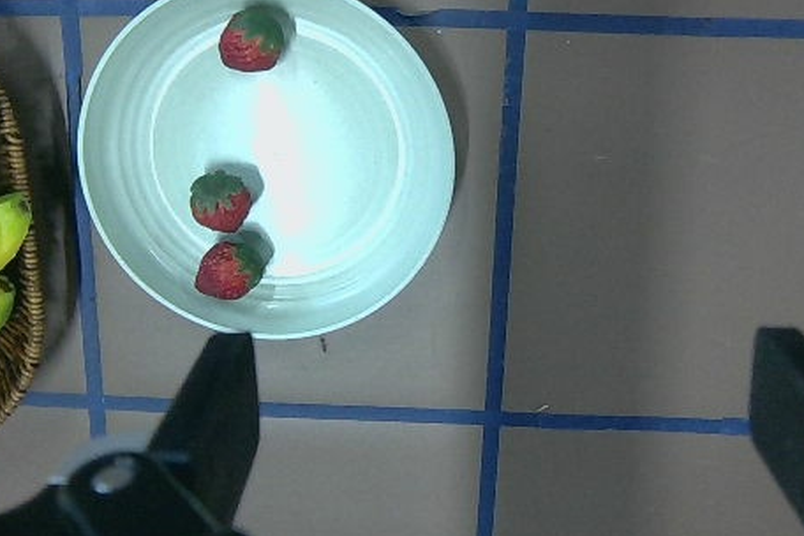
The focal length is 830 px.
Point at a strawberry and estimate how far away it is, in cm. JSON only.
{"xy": [230, 270], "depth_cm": 43.7}
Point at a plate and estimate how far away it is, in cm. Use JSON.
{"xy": [341, 133], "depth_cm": 44.4}
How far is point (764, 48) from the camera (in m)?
0.435
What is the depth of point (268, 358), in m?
0.486
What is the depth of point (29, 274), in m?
0.432
